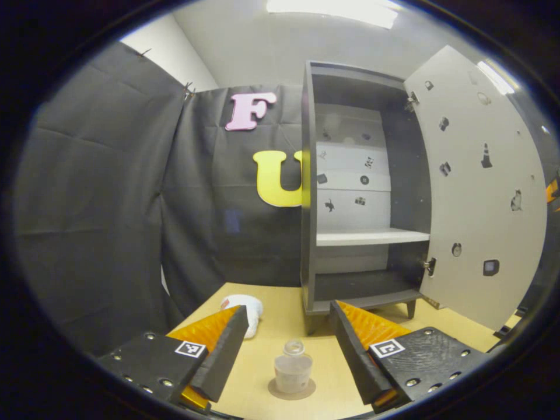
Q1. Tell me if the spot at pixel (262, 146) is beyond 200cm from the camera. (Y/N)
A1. N

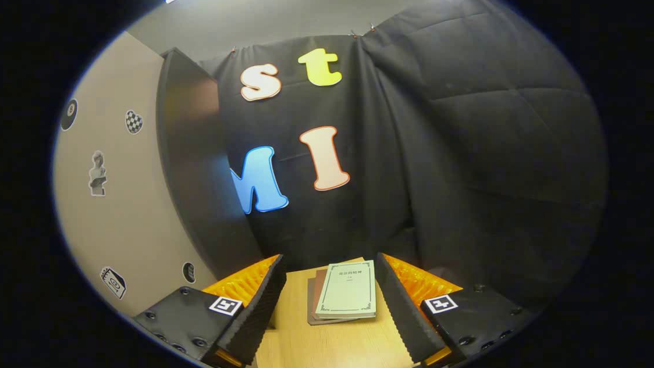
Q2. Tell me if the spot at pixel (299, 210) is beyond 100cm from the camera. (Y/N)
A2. N

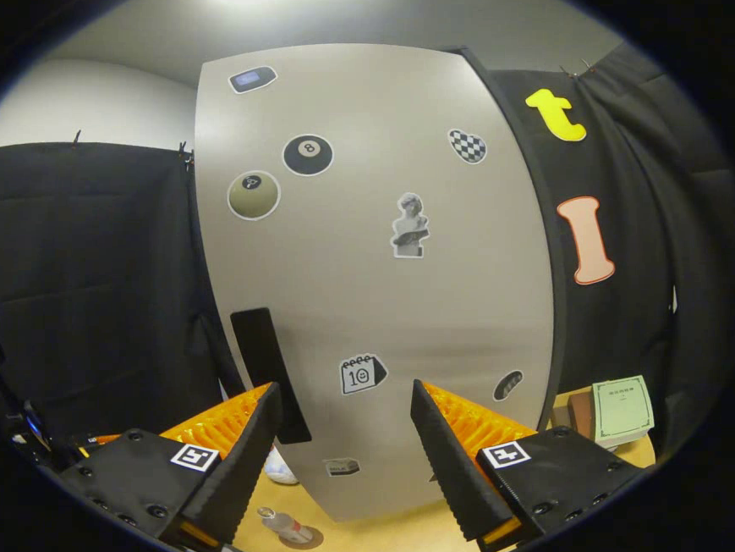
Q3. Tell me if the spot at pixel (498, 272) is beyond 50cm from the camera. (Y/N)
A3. N

